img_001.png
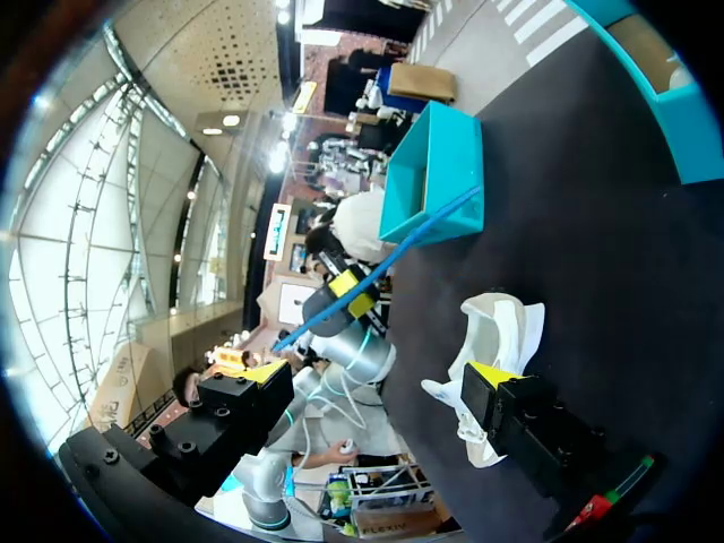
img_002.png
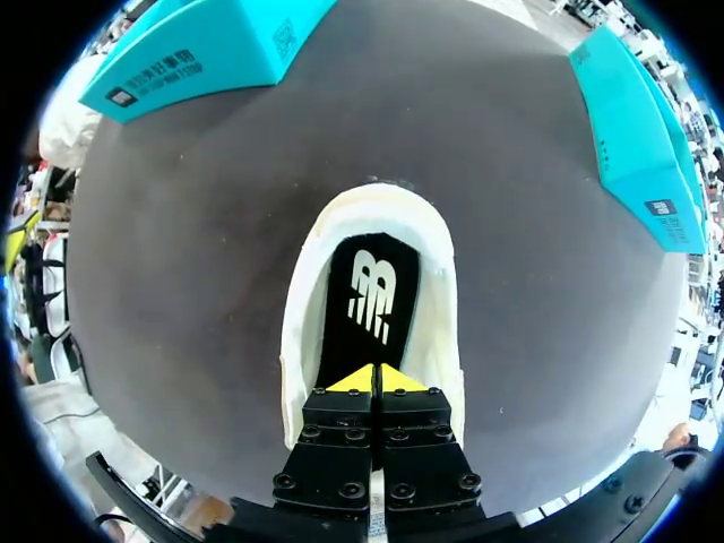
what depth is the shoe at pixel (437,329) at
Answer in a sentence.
It's 11 cm away.

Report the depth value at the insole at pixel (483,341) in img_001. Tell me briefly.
Depth: 32 cm.

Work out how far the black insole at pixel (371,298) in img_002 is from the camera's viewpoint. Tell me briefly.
Roughly 15 cm.

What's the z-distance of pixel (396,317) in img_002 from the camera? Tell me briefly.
About 15 cm from the camera.

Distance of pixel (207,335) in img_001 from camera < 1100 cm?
yep

